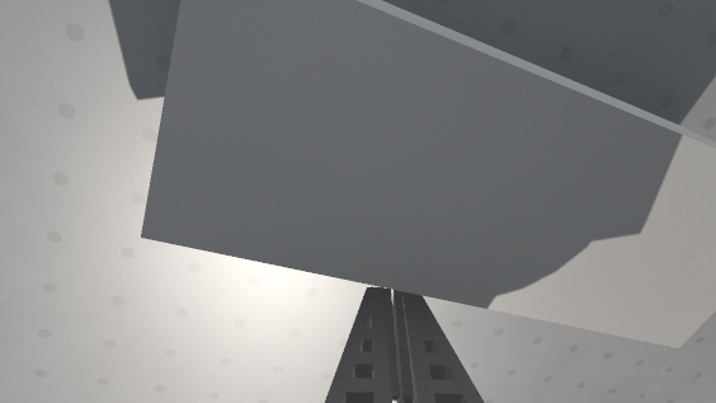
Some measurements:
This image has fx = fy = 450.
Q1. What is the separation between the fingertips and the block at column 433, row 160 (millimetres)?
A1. 55

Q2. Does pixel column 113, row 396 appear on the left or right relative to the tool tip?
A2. left

